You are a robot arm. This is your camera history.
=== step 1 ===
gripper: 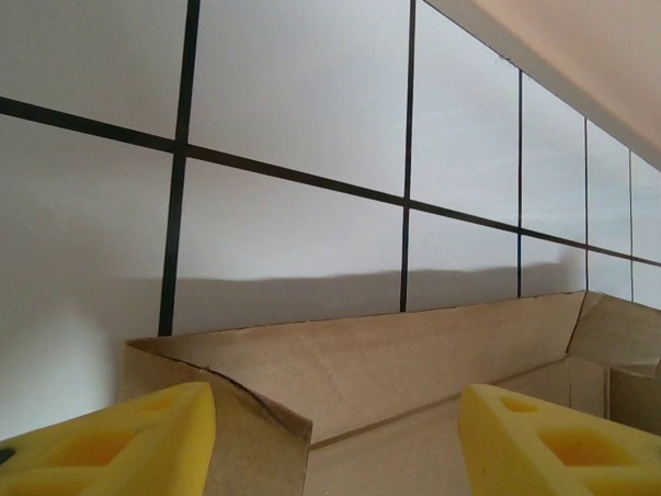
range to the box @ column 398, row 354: 173 mm
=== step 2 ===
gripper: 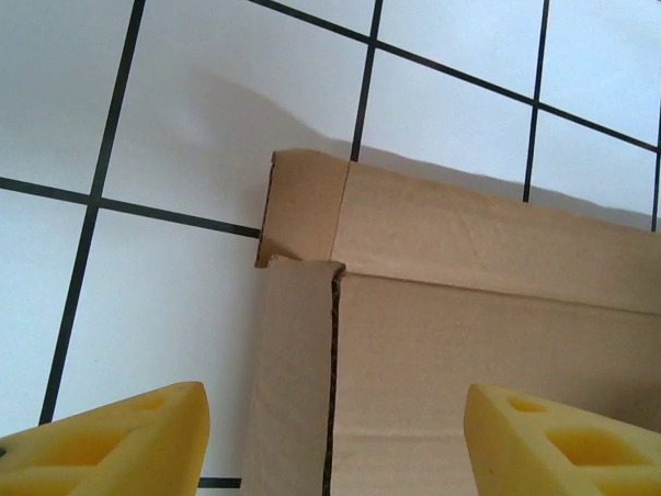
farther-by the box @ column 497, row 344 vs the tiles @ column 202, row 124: 43 mm
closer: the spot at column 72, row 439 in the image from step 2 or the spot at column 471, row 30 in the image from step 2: the spot at column 72, row 439 in the image from step 2
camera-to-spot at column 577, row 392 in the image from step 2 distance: 234 mm
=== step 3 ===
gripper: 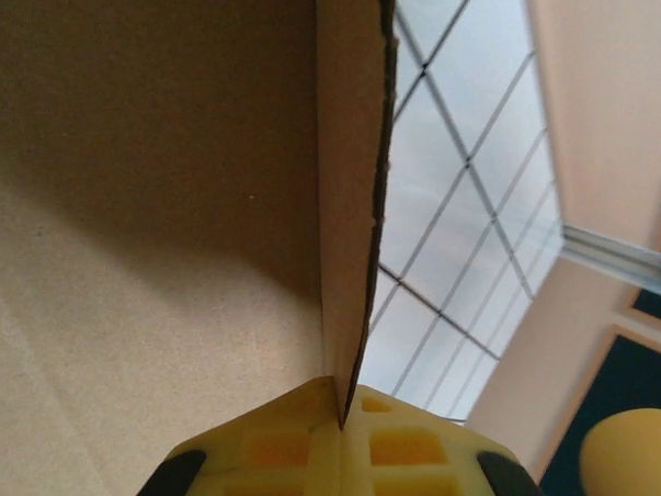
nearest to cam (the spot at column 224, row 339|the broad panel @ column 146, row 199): the broad panel @ column 146, row 199
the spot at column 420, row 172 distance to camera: 273 mm
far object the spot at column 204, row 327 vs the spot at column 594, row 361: the spot at column 594, row 361
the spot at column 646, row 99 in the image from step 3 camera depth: 354 mm
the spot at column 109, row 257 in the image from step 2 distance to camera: 162 mm
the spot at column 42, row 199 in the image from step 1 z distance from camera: 104 mm
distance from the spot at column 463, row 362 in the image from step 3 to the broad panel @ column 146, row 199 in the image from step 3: 440 mm
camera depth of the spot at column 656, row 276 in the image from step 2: 259 mm
